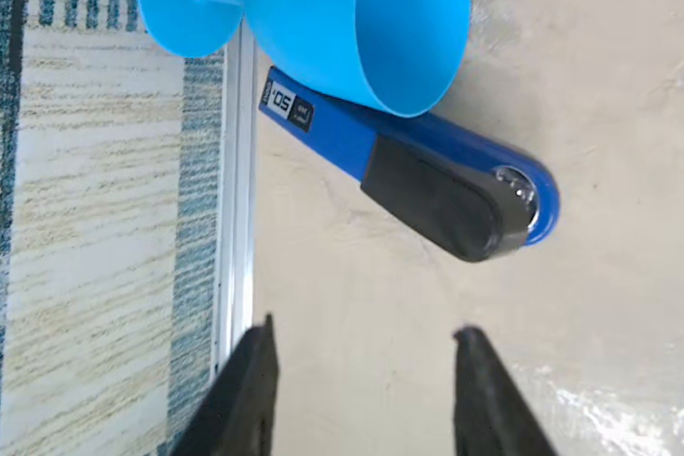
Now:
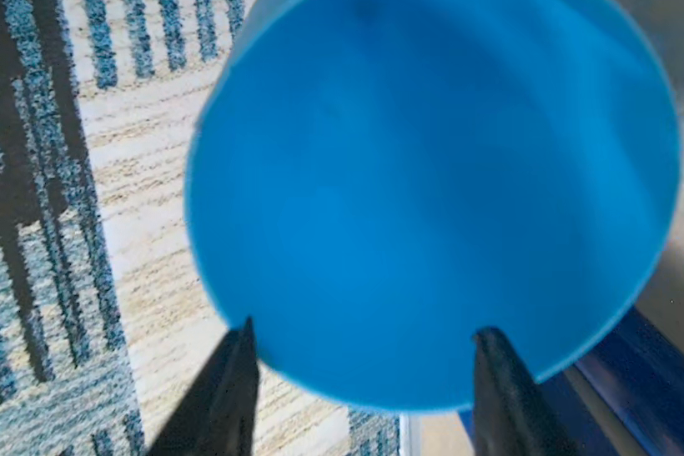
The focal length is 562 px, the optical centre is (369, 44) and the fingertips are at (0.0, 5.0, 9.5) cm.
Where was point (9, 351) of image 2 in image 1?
out of view
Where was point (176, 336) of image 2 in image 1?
[48, 258]
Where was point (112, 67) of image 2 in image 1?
[50, 11]
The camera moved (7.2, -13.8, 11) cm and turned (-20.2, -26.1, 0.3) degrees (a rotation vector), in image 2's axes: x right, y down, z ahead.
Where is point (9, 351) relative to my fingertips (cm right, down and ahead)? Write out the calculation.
Match in image 1: out of view, so can't triangulate
Depth by eye ≈ 21.6 cm
Right of the camera ≈ -13.8 cm
Down from the camera ≈ 11.1 cm
Offset = (right, down, depth) - fingertips = (-13.8, 11.1, 21.6) - (0.0, 5.0, 9.5) = (-13.8, 6.1, 12.1) cm
If I closed now, would that point be between the fingertips? no
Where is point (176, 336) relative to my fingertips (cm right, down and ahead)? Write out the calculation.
Match in image 1: (48, 258)
Lens distortion: small
With the camera's turn undone = (48, 258) rotated by (20.2, 26.1, -0.3) degrees = (345, 35)
Shift in y = 35 - 336 = -301 px
Pixels from centre = 35 - 44 = -9 px
Depth = (focal length × move down - pixels from centre × move ahead) / shift = (562 × (-13.8) - (-9) × 11) / (-301) = (-7755.6 - (-99)) / (-301) = -7656.6 / (-301) = 25.4 cm
Right of the camera ≈ -8.7 cm
Down from the camera ≈ 12.4 cm
Offset = (right, down, depth) - fingertips = (-8.7, 12.4, 25.4) - (0.0, 5.0, 9.5) = (-8.7, 7.4, 15.9) cm
If I closed now, would that point be between the fingertips? no
